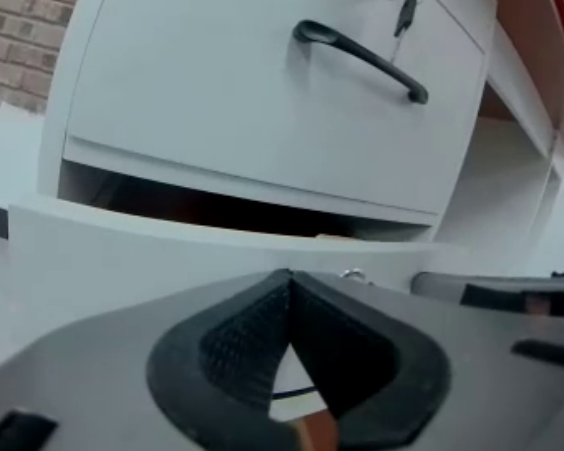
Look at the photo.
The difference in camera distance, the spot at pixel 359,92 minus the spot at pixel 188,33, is 0.049 m.
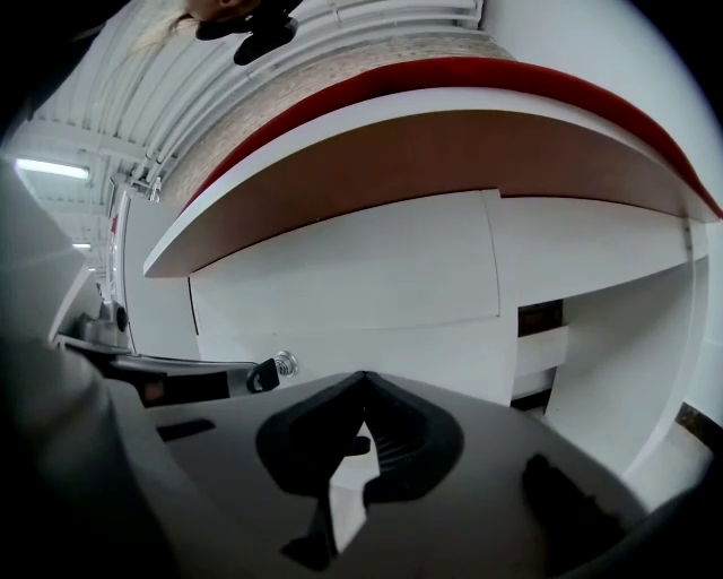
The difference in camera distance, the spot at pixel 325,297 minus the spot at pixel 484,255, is 0.026 m.
